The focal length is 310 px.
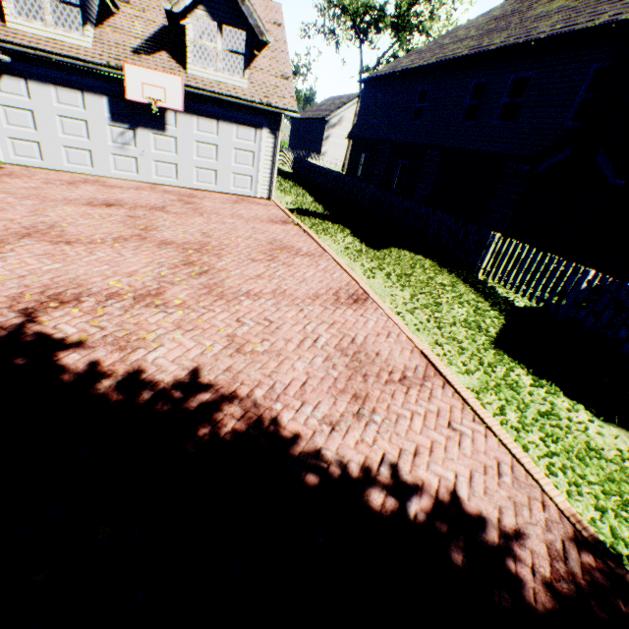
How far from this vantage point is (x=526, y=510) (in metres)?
3.59

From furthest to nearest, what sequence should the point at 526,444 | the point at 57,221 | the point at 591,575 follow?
the point at 57,221
the point at 526,444
the point at 591,575

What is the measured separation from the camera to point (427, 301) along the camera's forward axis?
25.0ft

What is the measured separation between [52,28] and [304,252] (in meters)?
10.6

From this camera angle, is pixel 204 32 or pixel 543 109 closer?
pixel 543 109

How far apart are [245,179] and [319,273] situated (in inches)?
315

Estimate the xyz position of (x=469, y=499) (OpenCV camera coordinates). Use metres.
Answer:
(1.75, 2.09, 3.55)

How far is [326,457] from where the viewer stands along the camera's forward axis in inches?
142

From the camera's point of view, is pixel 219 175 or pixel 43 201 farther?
pixel 219 175

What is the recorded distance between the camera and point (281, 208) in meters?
13.0

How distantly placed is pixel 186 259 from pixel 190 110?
8127 mm

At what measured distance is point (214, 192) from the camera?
533 inches

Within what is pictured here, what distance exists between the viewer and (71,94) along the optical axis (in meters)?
10.5

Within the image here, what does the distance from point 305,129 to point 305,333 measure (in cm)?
5898

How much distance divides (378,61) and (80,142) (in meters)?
32.2

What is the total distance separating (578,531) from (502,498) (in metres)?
0.82

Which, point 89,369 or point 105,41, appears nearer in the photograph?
point 89,369

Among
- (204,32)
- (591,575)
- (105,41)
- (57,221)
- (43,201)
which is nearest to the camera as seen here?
(591,575)

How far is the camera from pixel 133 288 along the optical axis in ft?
18.3

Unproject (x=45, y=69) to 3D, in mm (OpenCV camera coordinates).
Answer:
(-8547, -7797, 10000)

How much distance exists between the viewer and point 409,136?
1747 cm

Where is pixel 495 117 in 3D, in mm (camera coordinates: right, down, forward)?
(7171, -7793, 12438)

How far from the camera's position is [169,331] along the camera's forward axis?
4.78m
